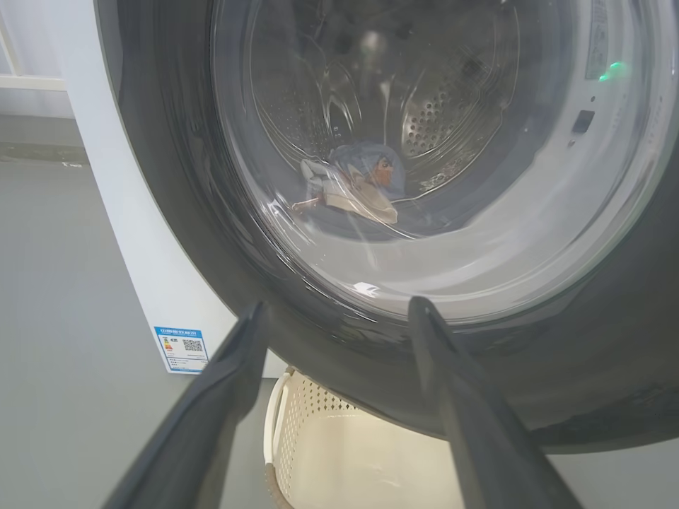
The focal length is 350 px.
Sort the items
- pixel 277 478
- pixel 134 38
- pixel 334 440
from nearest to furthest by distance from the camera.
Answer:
pixel 134 38 → pixel 277 478 → pixel 334 440

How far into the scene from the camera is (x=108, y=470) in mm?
454

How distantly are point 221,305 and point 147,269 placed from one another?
0.324ft

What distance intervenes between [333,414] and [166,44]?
511 mm

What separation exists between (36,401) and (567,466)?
31.58 inches

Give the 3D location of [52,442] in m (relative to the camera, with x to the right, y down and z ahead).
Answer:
(-0.398, 0.262, 0.475)

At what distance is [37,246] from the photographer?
0.744 m

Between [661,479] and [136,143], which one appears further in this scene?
[661,479]

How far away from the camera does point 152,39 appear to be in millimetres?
252

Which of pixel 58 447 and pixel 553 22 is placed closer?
pixel 553 22

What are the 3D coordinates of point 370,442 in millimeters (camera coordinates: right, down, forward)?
(47, 282, 517)

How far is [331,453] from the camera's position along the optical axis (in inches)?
19.76

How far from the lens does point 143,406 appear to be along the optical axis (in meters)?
0.527

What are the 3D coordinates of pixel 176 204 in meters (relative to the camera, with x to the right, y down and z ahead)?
(-0.154, -0.047, 0.326)

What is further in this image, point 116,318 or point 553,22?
point 116,318

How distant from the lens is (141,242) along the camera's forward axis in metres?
0.394

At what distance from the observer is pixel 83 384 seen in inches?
21.58

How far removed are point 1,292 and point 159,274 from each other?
1.626 ft

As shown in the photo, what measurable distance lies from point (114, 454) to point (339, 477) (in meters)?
0.310

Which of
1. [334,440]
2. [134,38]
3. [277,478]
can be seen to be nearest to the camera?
[134,38]

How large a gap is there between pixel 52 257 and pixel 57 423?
15.26 inches

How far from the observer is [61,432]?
1.598 ft

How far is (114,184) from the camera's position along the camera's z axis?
1.155 feet
